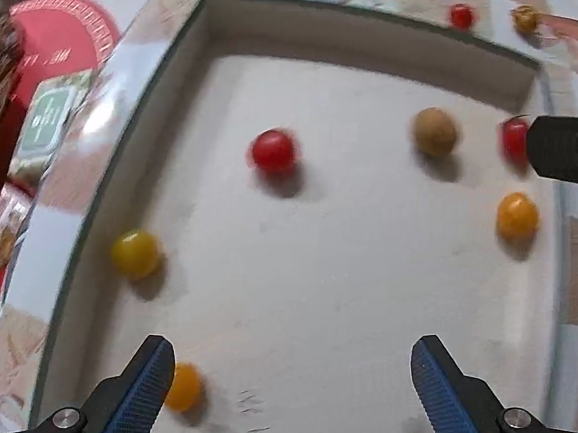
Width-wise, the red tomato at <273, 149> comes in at 21 millimetres.
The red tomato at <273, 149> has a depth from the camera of 171 millimetres.
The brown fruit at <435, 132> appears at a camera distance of 171 millimetres.
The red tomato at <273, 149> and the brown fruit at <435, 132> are 78 millimetres apart.
